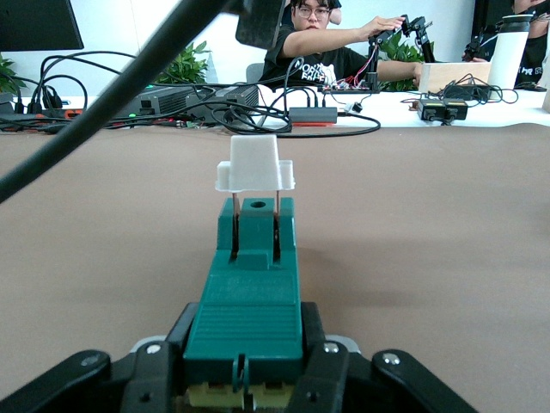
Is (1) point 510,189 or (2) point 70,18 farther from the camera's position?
(2) point 70,18

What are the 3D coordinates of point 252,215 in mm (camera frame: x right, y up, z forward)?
(-13, -3, 177)

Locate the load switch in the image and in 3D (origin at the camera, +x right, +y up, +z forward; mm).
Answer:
[249,284], at (-13, -33, 151)

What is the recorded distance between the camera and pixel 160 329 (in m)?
0.171

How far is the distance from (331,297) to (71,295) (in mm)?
154

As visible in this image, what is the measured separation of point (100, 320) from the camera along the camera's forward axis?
0.585 feet

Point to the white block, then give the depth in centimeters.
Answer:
[254,163], 16.3 centimeters

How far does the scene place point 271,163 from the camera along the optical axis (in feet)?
0.537

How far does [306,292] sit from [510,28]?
110.3cm

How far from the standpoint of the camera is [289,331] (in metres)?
0.127

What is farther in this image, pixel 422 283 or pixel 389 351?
pixel 422 283

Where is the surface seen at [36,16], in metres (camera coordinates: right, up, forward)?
(-0.506, 0.406, 0.696)

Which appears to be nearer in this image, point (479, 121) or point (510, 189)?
point (510, 189)

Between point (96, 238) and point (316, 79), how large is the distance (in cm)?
149.0

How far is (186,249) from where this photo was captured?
9.49 inches

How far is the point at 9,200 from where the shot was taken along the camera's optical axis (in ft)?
1.084

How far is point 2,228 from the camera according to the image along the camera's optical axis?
277mm

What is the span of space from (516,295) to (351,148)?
323 millimetres

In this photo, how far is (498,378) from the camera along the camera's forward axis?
0.141m
